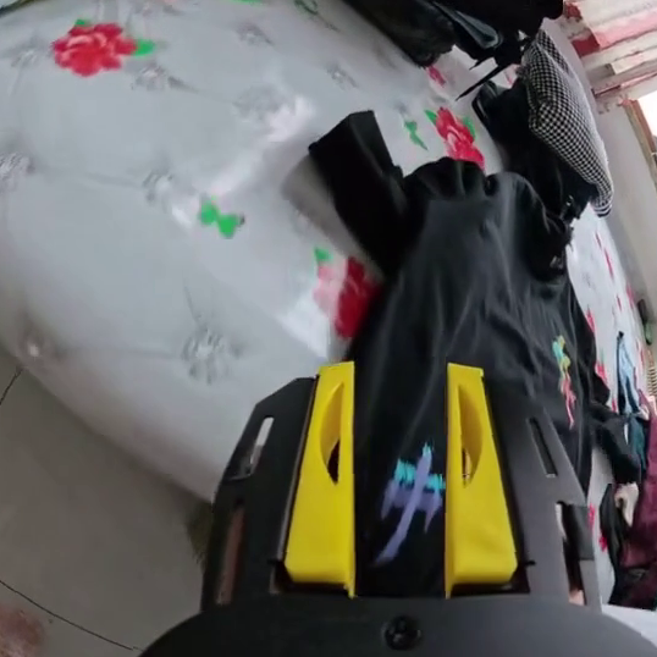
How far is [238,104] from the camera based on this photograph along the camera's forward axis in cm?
27.3

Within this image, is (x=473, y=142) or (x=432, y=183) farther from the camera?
(x=473, y=142)

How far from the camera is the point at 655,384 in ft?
4.662

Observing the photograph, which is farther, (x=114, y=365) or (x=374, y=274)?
(x=374, y=274)

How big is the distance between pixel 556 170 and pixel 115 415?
0.821 meters

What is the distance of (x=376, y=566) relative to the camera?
0.239 metres

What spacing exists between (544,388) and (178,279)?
1.608 feet

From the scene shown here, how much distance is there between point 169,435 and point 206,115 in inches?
9.50

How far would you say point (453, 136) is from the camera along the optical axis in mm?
495

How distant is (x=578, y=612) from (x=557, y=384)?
0.558 meters

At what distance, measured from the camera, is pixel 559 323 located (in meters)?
0.549

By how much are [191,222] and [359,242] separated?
0.497 feet

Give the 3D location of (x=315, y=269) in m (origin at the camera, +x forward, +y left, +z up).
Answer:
(0.279, 0.011, 0.048)

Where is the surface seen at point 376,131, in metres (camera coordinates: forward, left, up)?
(0.294, -0.037, 0.185)

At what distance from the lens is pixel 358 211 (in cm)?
30.8

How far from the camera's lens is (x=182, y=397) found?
198 millimetres

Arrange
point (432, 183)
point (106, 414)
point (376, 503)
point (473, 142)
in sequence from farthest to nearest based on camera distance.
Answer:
point (473, 142), point (432, 183), point (376, 503), point (106, 414)

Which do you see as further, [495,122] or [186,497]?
[495,122]

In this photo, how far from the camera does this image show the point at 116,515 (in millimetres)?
159

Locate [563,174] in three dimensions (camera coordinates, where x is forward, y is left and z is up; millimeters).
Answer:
(629, -518, 380)

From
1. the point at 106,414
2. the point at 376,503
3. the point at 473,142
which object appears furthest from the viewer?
the point at 473,142

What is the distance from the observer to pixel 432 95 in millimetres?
489

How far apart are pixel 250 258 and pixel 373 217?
0.406 feet
